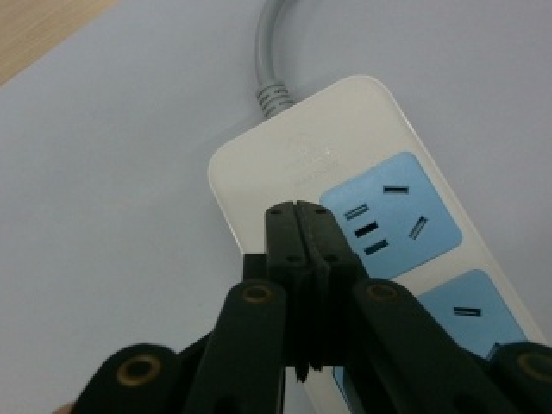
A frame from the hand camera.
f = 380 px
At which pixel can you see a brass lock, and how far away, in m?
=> No brass lock in this image
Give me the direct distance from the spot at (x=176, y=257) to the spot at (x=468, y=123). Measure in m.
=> 0.133
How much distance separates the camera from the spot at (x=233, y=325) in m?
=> 0.062
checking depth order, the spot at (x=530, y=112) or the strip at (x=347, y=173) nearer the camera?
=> strip at (x=347, y=173)
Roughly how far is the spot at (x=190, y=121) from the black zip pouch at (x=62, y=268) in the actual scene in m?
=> No black zip pouch visible
